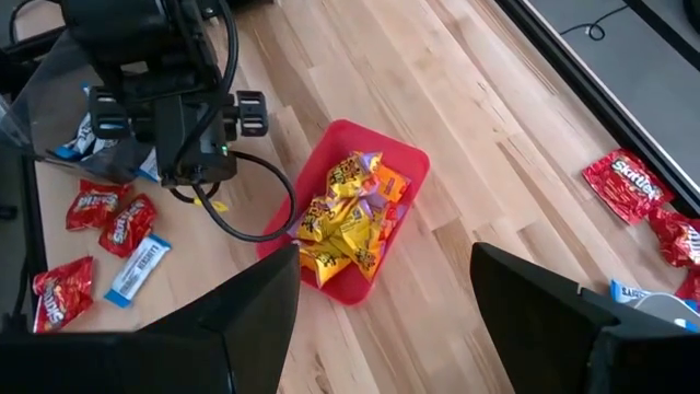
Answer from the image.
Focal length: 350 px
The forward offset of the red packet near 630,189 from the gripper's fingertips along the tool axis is 30.3 centimeters.
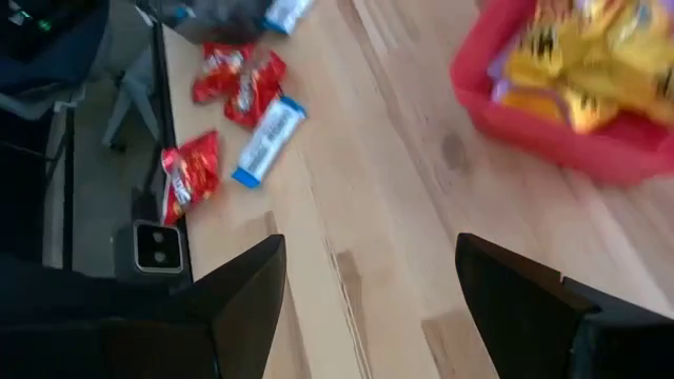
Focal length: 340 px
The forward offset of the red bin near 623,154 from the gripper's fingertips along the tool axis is 5.4 centimeters.
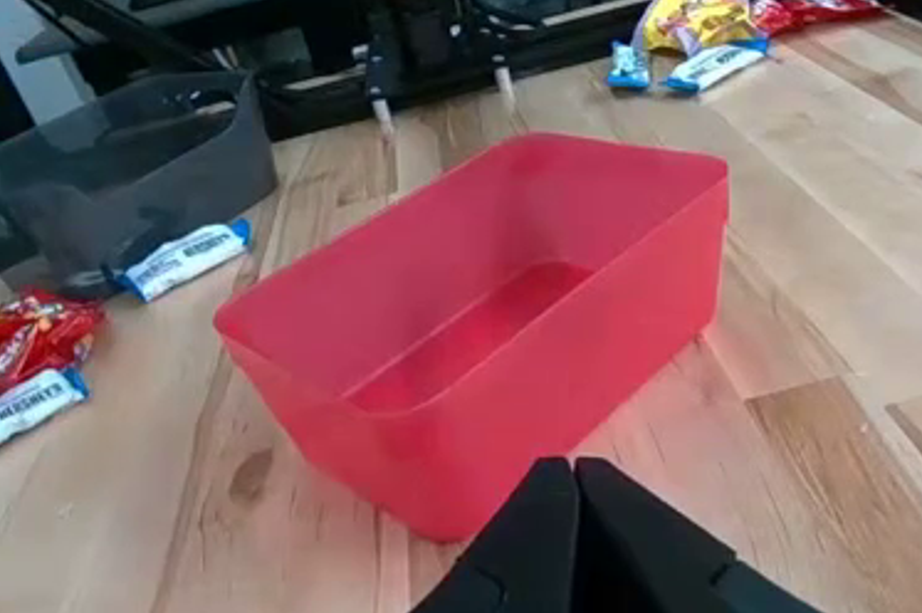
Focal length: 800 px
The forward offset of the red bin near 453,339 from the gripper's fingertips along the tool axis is 26.1 centimeters.
